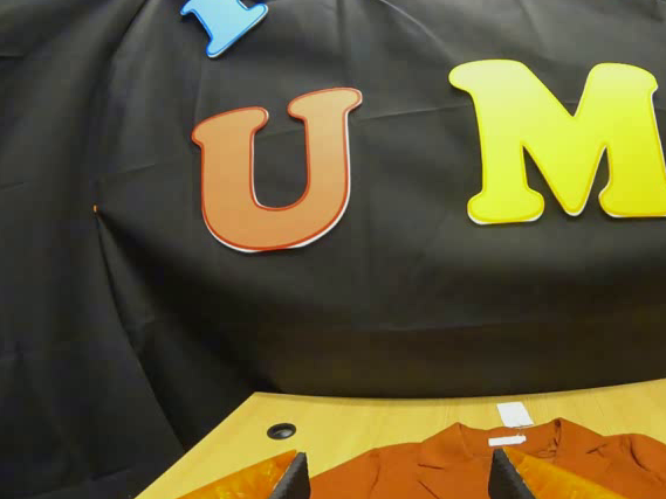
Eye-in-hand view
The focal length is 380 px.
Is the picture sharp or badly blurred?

Fairly sharp

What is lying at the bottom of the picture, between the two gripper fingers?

A rust-orange collared garment

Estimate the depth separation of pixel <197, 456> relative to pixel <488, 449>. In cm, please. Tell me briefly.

Just about 11.9 centimeters.

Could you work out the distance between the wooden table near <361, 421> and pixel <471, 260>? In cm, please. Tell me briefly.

About 35.0 centimeters, straight-line.

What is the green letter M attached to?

The letter M is yellow, not green, and it is on a black cloth backdrop.

